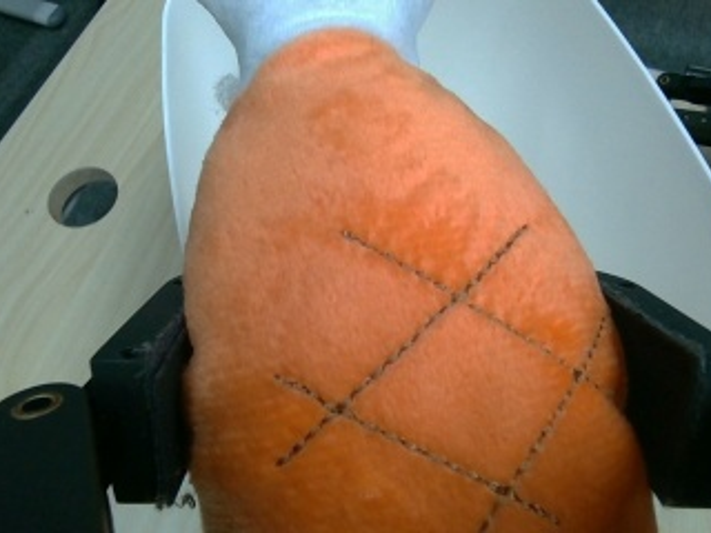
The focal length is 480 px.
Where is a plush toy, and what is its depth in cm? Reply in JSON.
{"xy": [407, 383], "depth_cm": 6.4}
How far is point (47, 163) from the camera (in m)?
0.348
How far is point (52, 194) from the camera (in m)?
0.341
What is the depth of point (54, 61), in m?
1.207
